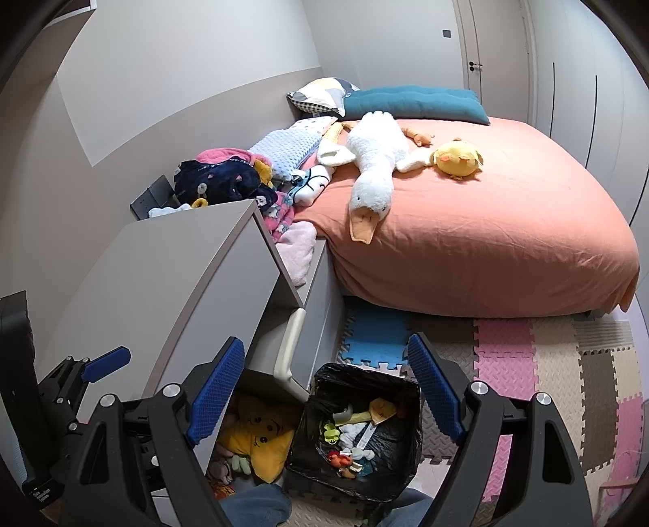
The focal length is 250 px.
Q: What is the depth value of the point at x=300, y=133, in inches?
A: Around 40.5 inches.
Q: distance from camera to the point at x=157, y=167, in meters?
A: Around 0.627 meters.
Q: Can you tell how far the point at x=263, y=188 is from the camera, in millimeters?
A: Around 677 millimeters.
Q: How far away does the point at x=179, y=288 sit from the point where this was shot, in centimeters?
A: Around 29.3 centimeters.
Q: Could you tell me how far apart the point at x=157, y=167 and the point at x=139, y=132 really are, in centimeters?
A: Around 14.4 centimeters.
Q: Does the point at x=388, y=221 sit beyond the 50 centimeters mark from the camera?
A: Yep.
